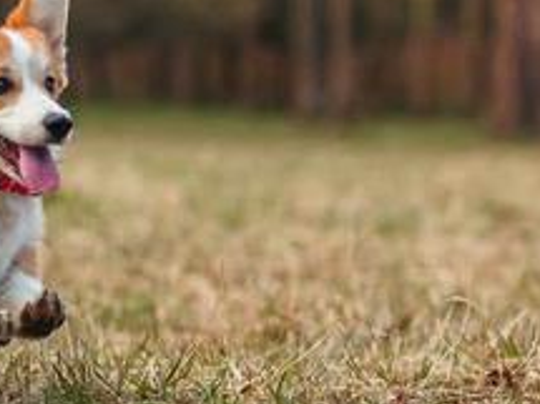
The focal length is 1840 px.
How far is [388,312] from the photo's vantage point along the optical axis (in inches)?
249

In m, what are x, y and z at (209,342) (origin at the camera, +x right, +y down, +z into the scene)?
(-0.19, 0.43, 5.68)

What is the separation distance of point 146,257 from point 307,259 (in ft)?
2.34

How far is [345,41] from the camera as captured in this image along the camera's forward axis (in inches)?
1119

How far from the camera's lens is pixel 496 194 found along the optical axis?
1229 cm

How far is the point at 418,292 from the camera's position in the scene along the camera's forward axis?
6.96m

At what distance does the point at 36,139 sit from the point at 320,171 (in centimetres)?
1059

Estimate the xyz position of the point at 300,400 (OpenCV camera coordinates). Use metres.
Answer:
(0.07, 0.46, 4.36)

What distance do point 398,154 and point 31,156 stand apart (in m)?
14.6

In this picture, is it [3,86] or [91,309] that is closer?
[3,86]

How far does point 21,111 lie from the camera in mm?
4414

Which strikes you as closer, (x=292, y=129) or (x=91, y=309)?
(x=91, y=309)

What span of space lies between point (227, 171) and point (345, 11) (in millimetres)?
14218

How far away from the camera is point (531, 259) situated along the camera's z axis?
821 centimetres

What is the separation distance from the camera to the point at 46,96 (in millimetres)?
4529

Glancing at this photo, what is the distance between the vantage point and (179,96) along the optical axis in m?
40.9

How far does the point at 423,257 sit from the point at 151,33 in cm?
3126

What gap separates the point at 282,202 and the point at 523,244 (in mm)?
2460

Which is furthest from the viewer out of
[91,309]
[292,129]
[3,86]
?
[292,129]

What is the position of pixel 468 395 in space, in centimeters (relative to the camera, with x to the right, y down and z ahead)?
(48, 46, 453)

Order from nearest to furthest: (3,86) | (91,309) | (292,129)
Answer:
(3,86), (91,309), (292,129)

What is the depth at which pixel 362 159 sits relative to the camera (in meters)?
17.6
